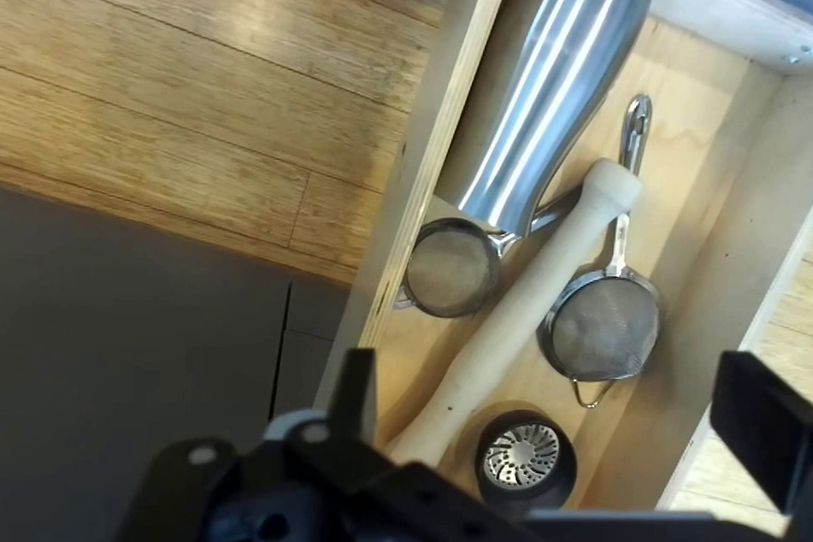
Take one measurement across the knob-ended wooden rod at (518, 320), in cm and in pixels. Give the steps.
Real span ≈ 3.5 cm
Endpoints: (496, 304), (534, 332)
Apparent span = √((534 − 496)² + (332 − 304)²) = 47 px
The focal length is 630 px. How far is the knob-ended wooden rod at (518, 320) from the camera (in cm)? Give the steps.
Depth = focal length × real span ÷ apparent span = 630 × 3.5 ÷ 47 = 46.9 cm
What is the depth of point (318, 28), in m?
1.04
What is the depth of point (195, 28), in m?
1.00
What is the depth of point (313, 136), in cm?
109.7
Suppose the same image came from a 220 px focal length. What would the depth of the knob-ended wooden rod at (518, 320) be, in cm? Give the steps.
Depth = focal length × real span ÷ apparent span = 220 × 3.5 ÷ 47 = 16.4 cm
